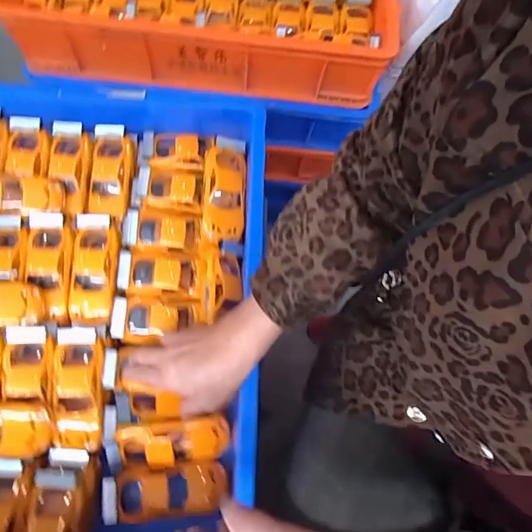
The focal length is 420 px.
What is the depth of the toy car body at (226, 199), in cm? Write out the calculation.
Edge pixels: (225, 146), (222, 241)
Physical span ~ 12.2 cm
Span in pixels = sqrt((225 - 222)**2 + (241 - 146)**2) = 95 px
Depth = focal length * physical span / span in pixels = 420 * 12.2 / 95 = 53.9 cm
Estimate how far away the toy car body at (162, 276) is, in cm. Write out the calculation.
Edge pixels: (118, 271), (198, 276)
Physical span ~ 9.7 cm
Span in pixels = sqrt((198 - 118)**2 + (276 - 271)**2) = 80 px
Depth = focal length * physical span / span in pixels = 420 * 9.7 / 80 = 50.9 cm
